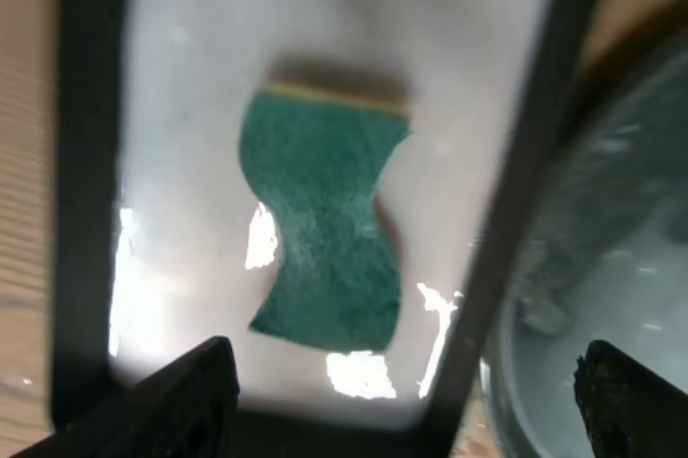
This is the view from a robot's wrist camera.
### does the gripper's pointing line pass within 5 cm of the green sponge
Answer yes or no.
Yes.

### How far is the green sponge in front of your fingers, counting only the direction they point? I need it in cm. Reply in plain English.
Measured along the approach axis, the fingertips are short of the green sponge by 11.2 cm.

